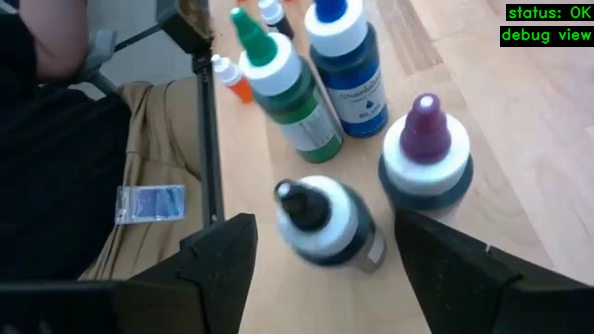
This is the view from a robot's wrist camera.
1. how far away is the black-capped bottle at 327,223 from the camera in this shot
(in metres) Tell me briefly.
Close to 0.108 metres.
